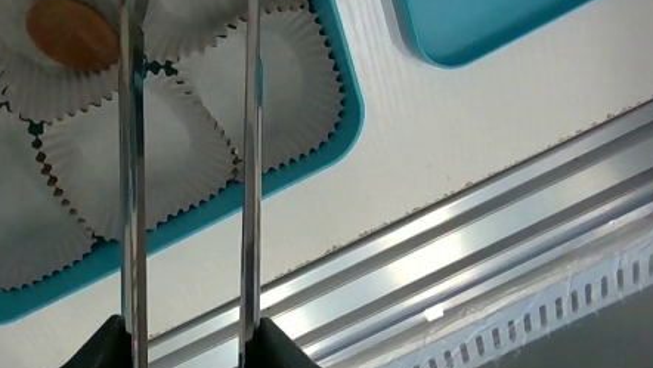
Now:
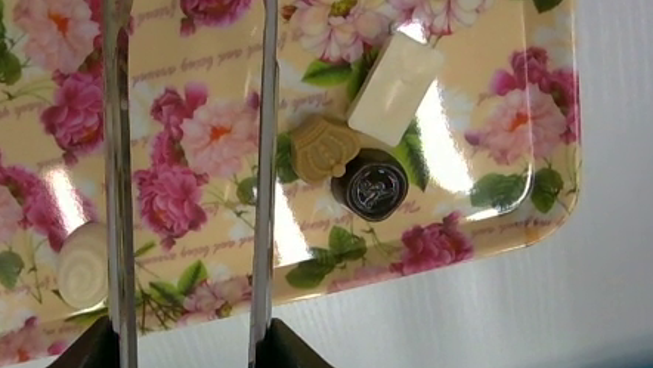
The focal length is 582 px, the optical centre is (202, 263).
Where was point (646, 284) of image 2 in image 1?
out of view
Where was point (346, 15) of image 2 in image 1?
out of view
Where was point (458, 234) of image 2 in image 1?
out of view
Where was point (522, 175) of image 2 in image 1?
out of view
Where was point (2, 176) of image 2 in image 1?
out of view
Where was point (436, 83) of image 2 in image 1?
out of view
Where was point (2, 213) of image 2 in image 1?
out of view
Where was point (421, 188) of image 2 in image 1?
out of view
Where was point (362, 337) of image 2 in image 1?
out of view
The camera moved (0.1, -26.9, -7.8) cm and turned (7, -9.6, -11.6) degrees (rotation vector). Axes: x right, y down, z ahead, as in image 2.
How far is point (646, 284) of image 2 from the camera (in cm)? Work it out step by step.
In image 1: out of view, so can't triangulate
Estimated depth ≈ 25.2 cm
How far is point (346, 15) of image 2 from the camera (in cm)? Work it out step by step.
In image 1: out of view, so can't triangulate
Estimated depth ≈ 21.3 cm
